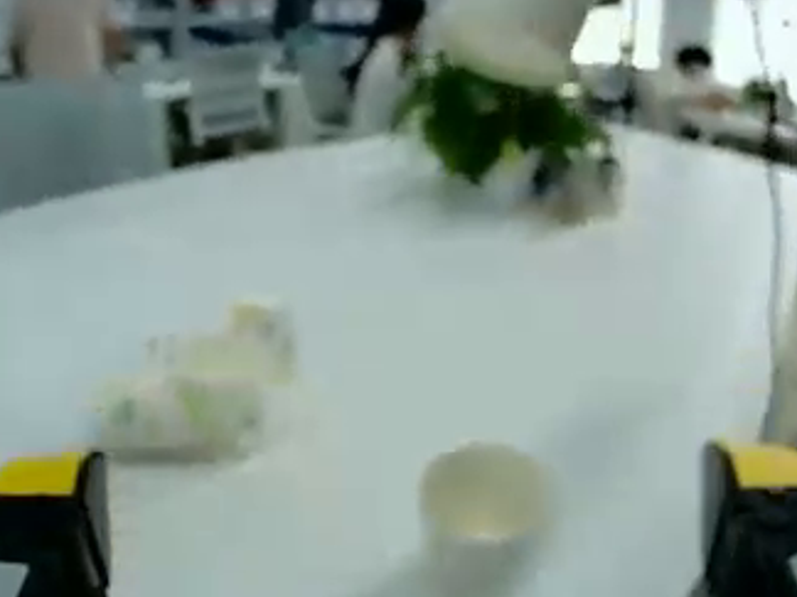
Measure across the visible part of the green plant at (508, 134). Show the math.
True size ≈ 32.8 cm
Opposite edges: (402, 104), (575, 154)
Size in the image = √((575 - 402)² + (154 - 104)²) = 180 px
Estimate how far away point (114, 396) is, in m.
0.35
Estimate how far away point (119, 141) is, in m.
1.07
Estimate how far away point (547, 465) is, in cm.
37.9
